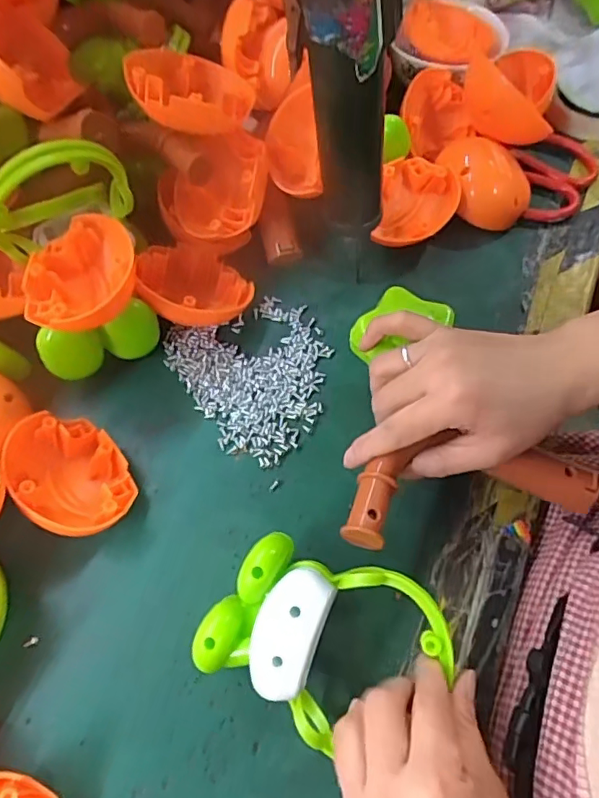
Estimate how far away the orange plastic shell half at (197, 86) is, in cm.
38.0
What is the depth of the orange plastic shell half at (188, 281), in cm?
41.1
